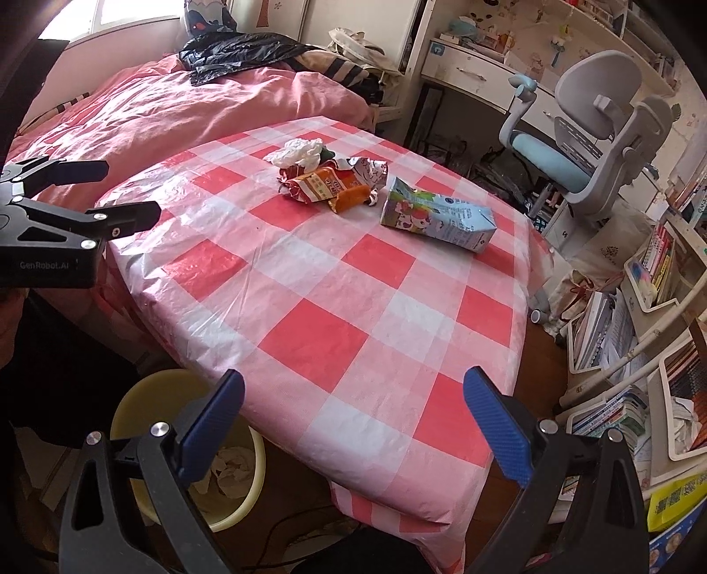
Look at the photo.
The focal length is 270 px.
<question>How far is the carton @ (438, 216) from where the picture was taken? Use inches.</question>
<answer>10.3 inches.</answer>
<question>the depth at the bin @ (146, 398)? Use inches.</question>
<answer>10.7 inches.</answer>
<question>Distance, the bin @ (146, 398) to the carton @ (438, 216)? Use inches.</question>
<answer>16.9 inches.</answer>
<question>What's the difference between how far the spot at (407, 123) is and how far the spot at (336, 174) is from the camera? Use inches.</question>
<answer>32.5 inches.</answer>
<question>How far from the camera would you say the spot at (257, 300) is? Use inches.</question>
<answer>7.5 inches.</answer>
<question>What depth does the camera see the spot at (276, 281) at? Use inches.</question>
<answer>8.1 inches.</answer>
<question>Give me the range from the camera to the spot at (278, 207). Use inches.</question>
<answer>10.6 inches.</answer>
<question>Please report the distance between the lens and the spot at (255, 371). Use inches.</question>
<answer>6.1 inches.</answer>
